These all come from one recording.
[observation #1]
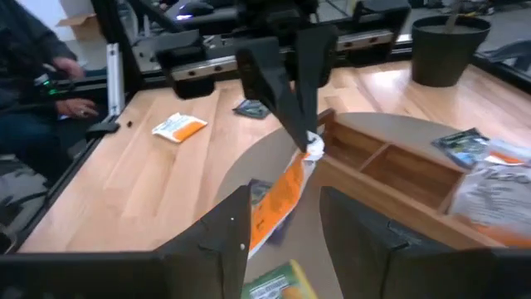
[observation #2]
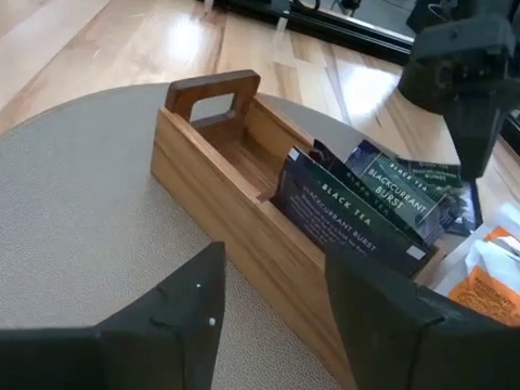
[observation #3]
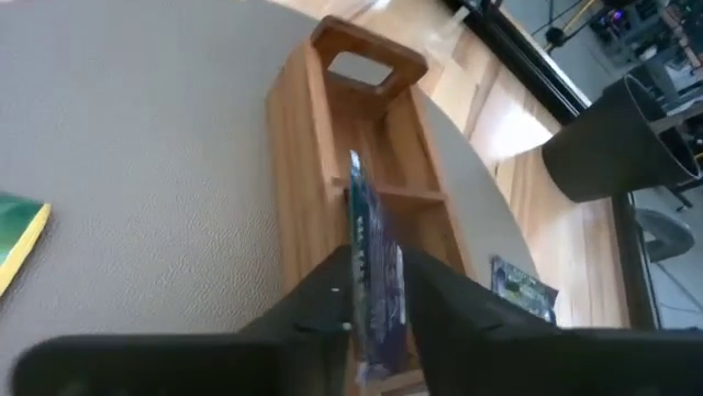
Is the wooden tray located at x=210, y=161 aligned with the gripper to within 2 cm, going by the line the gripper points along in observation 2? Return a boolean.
false
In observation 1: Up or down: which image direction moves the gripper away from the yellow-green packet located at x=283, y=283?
up
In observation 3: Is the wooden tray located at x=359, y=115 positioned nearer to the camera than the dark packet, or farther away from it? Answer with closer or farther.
farther
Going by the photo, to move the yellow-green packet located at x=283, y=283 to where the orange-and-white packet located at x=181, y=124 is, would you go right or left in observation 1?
left
